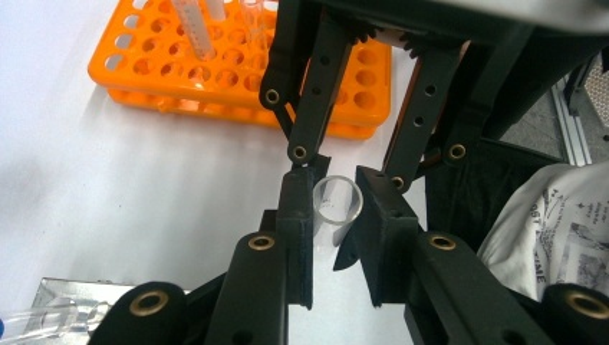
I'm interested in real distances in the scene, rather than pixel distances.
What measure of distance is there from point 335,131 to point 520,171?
28.3 centimetres

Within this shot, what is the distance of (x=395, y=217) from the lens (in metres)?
0.074

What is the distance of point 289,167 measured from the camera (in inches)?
10.95

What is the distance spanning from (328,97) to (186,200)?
0.593ft

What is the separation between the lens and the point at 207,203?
0.260 meters

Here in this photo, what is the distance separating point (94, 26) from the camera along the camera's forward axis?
317 mm

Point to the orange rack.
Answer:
(178, 71)

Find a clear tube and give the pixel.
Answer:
[336, 206]

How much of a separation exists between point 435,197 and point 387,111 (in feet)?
0.622

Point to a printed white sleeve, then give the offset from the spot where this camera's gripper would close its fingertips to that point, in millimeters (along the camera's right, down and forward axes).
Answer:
(553, 230), offset (250, 53, 209)

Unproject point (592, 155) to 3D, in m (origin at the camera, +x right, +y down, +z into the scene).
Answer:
(0.981, -0.057, 1.055)

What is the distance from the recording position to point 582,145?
3.481 feet

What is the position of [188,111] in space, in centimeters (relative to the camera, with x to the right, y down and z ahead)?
(-10.1, -5.3, 27.1)

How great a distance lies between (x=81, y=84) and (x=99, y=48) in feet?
0.208

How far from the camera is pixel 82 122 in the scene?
0.910ft

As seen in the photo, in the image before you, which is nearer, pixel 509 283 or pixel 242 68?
pixel 242 68

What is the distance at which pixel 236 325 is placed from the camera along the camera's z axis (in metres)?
0.051

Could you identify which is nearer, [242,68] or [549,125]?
[242,68]

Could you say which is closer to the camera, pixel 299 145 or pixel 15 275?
pixel 299 145

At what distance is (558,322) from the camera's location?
55mm
